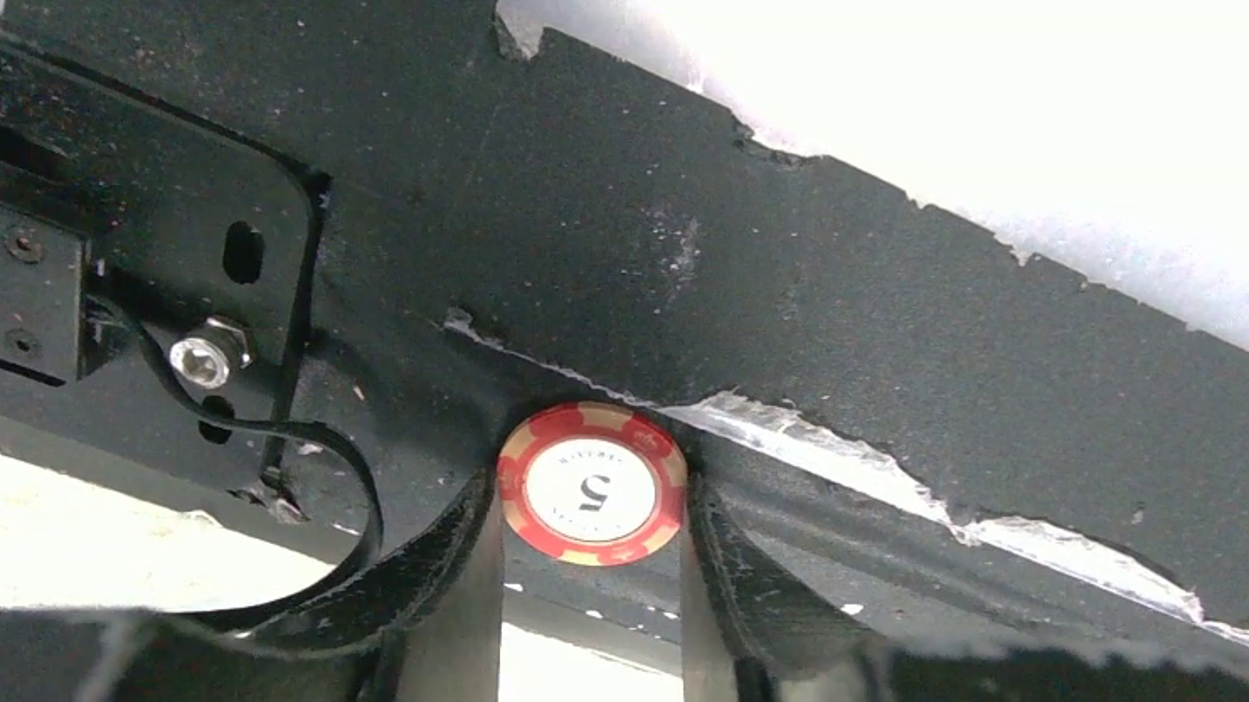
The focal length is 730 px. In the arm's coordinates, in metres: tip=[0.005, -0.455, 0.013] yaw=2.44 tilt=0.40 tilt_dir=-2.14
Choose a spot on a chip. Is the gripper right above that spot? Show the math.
Chip: at (591, 472)
Going straight down, the gripper lands at: (603, 493)
Error right in the image ≈ -0.001 m
Error up in the image ≈ 0.009 m
Image right, in the arm's axes = (cos(yaw), sin(yaw)) = (cos(2.44), sin(2.44)) = (-0.764, 0.645)
Image up, in the arm's axes = (-sin(yaw), cos(yaw)) = (-0.645, -0.764)
Move = error right × image right + error up × image up = -0.001 × (-0.764, 0.645) + 0.009 × (-0.645, -0.764) = (-0.005, -0.008) m
New position = tip + move = (0.005, -0.455) + (-0.005, -0.008) = (0.000, -0.463) m
Length of the move = √((-0.005)² + (-0.008)²) = 0.009 m
Lined up (within 0.02 m)? 0.009 < 0.02, so yes
